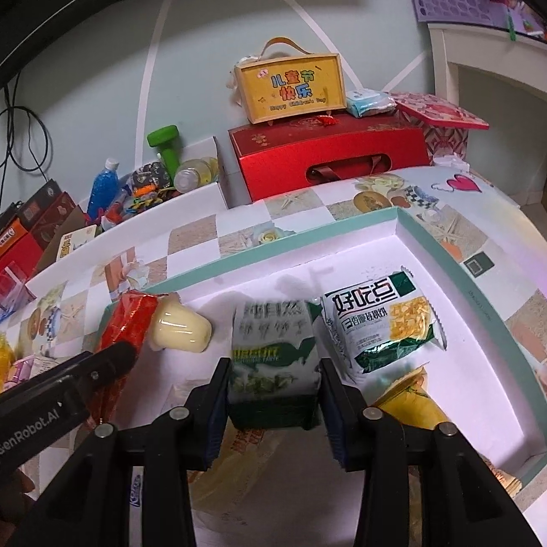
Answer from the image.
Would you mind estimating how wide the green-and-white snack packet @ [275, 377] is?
Close to 36 mm.

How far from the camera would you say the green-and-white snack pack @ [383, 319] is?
Close to 141 mm.

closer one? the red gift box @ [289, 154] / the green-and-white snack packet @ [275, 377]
The green-and-white snack packet, by the look of it.

